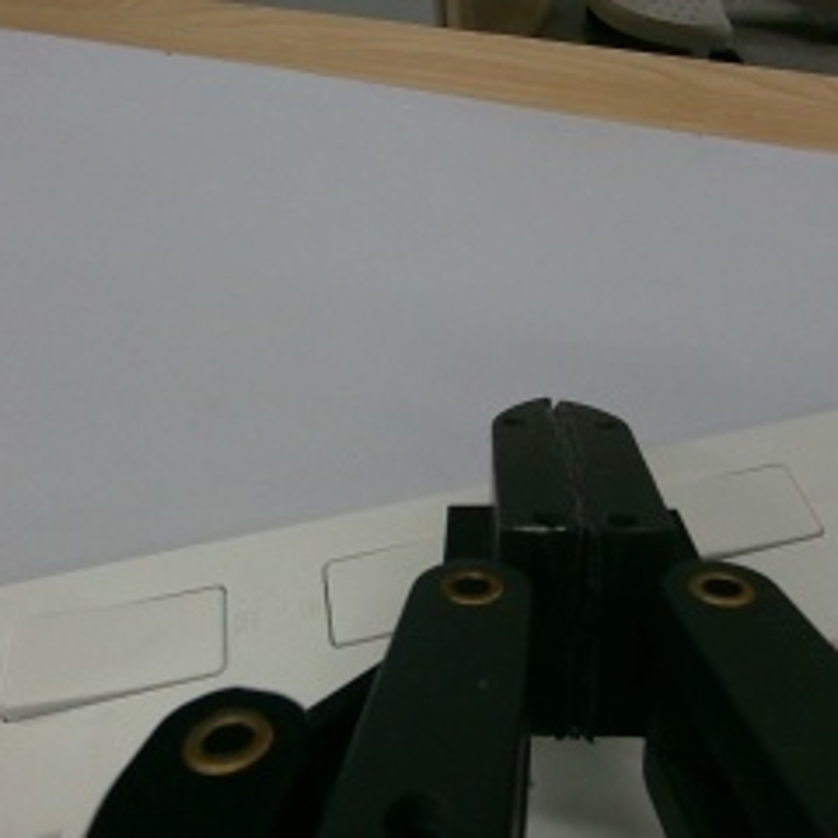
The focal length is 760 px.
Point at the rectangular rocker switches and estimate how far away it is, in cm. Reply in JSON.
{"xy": [116, 647], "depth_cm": 10.4}
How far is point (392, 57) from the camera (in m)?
0.33
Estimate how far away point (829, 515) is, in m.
0.11
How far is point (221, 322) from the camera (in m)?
0.18
